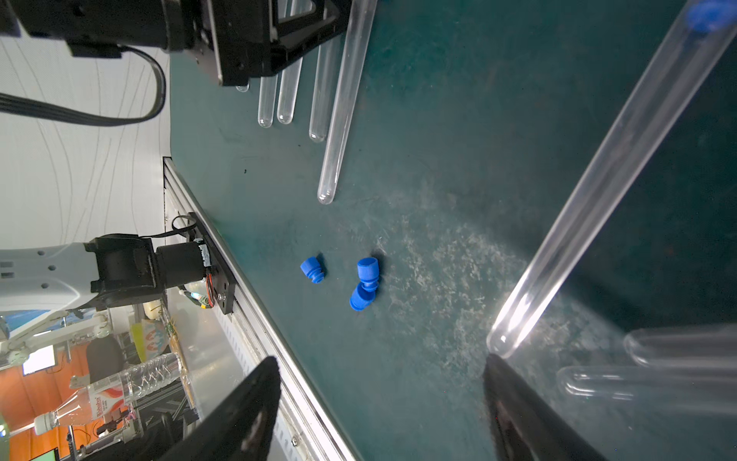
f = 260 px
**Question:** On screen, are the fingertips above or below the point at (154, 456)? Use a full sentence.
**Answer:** In the picture, the fingertips are above the point at (154, 456).

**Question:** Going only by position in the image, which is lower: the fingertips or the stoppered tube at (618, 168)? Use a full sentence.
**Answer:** In the image, the fingertips appear lower than the stoppered tube at (618, 168).

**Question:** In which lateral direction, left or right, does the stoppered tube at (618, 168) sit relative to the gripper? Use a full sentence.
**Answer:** Relative to the end effector, the stoppered tube at (618, 168) falls on the right.

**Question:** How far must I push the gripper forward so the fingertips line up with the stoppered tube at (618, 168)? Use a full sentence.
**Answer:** Only counting the approach direction, the stoppered tube at (618, 168) is forward of the fingertip plane by 4.2 centimetres.

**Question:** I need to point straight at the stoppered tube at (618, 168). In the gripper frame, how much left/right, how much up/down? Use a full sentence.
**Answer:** To center the stoppered tube at (618, 168) on the tool axis, the gripper moves 9.7 centimetres to the right and 6.0 centimetres up.

